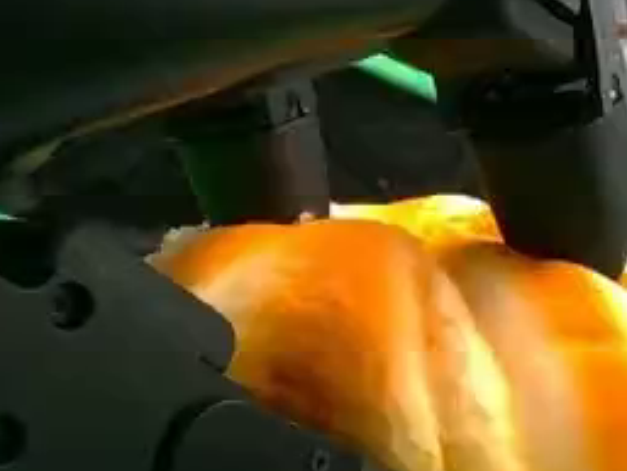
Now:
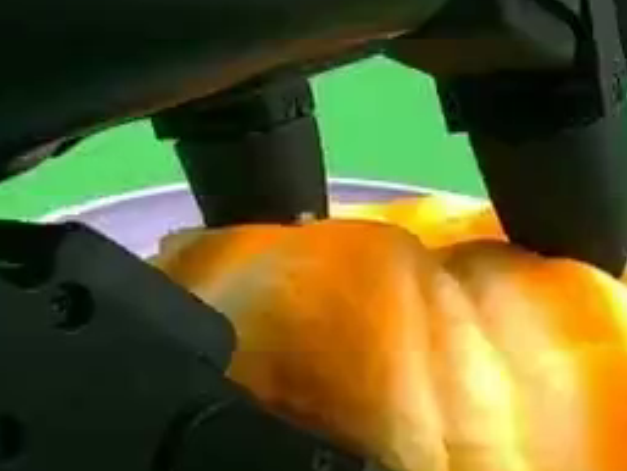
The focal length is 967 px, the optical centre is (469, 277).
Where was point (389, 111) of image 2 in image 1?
hidden
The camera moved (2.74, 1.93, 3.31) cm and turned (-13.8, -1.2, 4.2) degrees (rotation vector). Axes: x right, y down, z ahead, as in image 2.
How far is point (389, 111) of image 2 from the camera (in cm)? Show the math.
Match in image 1: hidden, so can't triangulate
Depth ≈ 39.6 cm
